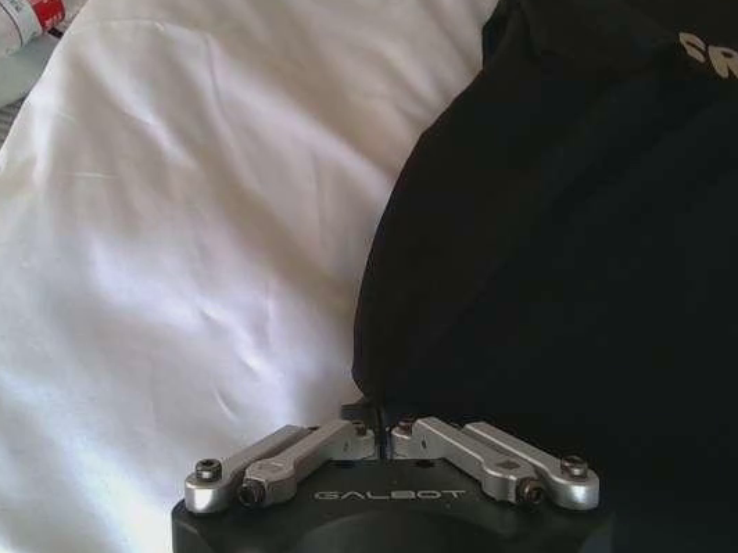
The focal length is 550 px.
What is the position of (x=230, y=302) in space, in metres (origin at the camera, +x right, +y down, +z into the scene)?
(-0.060, 0.011, 0.234)

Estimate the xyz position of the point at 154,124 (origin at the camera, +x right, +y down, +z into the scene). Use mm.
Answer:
(-109, -78, 273)

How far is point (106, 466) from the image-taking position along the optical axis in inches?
7.68

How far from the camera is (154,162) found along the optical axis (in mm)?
259

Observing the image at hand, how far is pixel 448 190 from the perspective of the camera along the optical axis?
0.291 m

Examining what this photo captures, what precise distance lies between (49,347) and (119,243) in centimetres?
5.2

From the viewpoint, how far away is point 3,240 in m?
0.225

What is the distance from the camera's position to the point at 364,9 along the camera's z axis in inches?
14.85

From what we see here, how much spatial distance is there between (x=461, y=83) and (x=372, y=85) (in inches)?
2.45

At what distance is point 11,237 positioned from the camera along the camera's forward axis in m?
0.226

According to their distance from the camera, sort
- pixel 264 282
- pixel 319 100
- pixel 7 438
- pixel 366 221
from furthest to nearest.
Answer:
pixel 319 100, pixel 366 221, pixel 264 282, pixel 7 438

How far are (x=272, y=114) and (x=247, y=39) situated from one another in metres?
0.064

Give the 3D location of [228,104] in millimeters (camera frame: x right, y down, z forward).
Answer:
(-76, -93, 293)

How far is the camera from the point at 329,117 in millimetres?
311

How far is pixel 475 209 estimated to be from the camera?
0.938ft

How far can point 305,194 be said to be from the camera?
0.278 meters

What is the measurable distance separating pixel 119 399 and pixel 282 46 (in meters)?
0.232

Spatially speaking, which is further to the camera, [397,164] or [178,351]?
[397,164]

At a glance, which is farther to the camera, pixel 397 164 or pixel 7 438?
pixel 397 164

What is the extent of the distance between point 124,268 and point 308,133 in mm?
125

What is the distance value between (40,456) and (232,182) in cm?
14.5

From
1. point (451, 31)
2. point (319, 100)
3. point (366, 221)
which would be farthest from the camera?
point (451, 31)

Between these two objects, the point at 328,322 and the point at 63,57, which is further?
the point at 63,57
